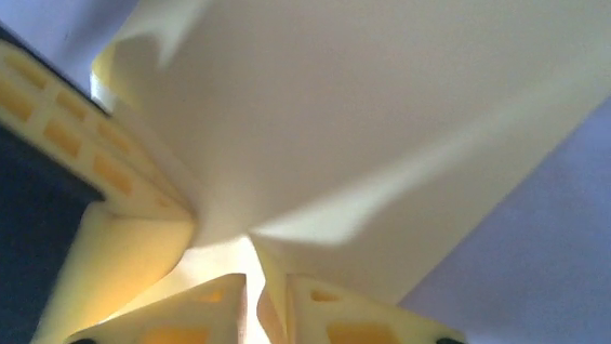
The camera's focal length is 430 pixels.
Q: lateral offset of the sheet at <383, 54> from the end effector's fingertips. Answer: About 2.5 centimeters right.
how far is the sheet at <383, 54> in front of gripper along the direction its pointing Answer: 2.1 centimeters or so.
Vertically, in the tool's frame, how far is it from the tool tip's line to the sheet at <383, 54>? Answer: Just 4.8 centimeters up.
